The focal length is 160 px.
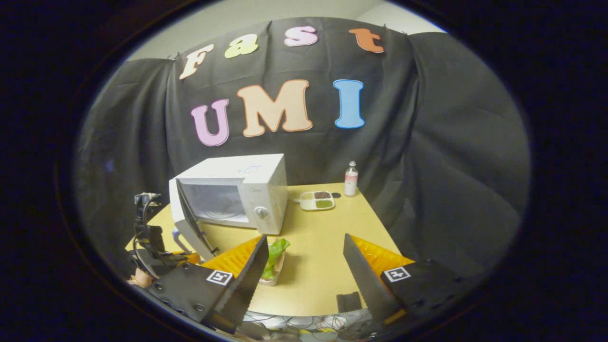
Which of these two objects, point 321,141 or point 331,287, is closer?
point 331,287

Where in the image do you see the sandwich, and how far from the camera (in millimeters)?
[275, 251], 315 millimeters

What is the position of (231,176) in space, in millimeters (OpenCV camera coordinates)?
(-236, 6, 449)

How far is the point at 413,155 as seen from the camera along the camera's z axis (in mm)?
710

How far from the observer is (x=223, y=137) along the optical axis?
2.432ft

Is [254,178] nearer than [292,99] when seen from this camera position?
Yes

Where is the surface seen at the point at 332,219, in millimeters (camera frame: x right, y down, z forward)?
(113, 206, 579)

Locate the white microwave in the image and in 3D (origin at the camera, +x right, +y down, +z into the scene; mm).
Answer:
(266, 190), at (-109, 50, 419)

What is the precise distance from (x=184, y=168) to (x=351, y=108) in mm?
1143

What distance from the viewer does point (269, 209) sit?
1.475 ft

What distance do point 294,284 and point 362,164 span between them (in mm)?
735

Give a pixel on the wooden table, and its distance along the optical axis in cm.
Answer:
[323,237], 49.1 cm

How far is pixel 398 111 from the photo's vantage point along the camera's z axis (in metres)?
0.66

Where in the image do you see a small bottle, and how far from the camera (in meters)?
[350,178], 0.691 meters

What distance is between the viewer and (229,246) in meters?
0.44

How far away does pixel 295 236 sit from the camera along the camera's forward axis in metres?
0.50

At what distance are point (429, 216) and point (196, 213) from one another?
116.6 centimetres

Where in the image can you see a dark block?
[349,301]

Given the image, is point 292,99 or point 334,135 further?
point 334,135

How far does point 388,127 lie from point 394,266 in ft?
2.75

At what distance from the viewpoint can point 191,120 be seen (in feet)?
2.21

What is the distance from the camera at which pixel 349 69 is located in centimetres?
57.2
